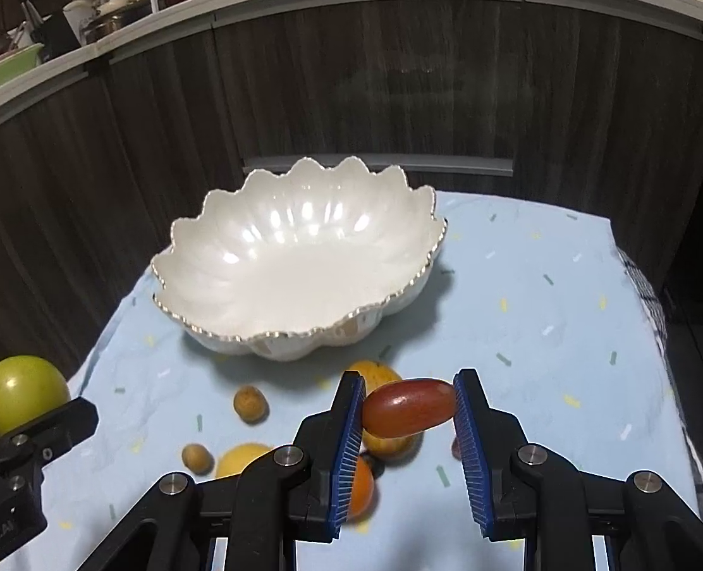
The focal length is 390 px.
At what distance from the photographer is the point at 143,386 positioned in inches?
12.42

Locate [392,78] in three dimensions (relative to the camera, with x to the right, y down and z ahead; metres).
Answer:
(0.063, -0.368, 0.623)

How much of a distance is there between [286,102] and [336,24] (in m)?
0.187

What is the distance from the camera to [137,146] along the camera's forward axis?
0.865 metres

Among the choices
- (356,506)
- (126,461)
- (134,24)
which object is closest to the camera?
(356,506)

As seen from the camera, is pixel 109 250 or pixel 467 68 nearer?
pixel 467 68

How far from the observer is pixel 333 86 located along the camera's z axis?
0.661 metres

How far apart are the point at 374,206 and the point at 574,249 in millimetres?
227

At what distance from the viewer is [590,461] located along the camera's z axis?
0.206 m

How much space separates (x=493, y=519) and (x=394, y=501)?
0.189 meters

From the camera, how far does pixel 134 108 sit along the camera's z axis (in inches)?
31.10

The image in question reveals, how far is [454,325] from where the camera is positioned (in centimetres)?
32.6

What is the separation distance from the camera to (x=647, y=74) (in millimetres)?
456

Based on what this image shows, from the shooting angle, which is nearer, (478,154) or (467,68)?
(467,68)

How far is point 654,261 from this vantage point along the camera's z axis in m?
0.689

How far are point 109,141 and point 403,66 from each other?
759mm

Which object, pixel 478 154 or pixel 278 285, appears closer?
pixel 278 285

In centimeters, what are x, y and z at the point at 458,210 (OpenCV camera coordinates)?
(12.9, -9.2, 45.7)

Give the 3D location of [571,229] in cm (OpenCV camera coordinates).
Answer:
(24.8, -6.4, 38.9)

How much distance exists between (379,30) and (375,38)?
0.018 m

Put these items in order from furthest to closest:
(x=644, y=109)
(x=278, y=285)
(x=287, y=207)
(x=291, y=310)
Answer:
(x=644, y=109) > (x=287, y=207) > (x=278, y=285) > (x=291, y=310)

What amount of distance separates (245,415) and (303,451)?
8.63 inches

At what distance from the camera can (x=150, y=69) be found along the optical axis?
0.709 m
